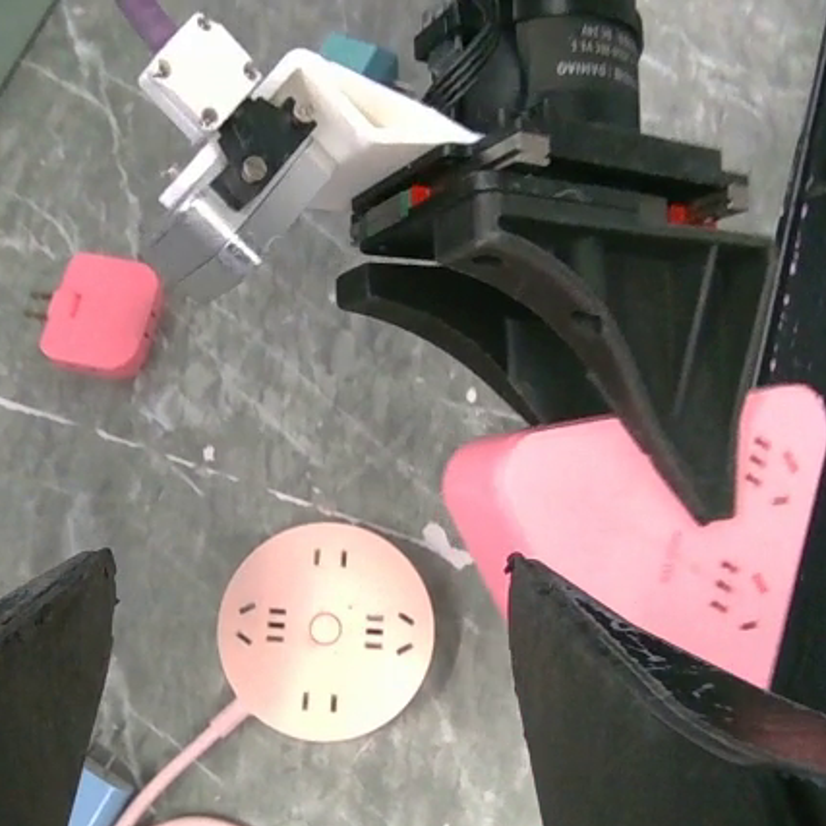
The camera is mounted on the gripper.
> Which of the round pink socket puck or the red plug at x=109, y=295 would a wiper moving downward from the image's top border reach sooner? Answer in JSON.
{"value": "the red plug"}
> To make the round pink socket puck bump the red plug by a sideways shove, should the shove go rightward or leftward, as the camera sees it? Answer in JSON.
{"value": "leftward"}
> If a text caption were centered exactly between the red plug and the round pink socket puck, on which side of the caption would the red plug be: right or left? Answer in JSON.
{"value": "left"}
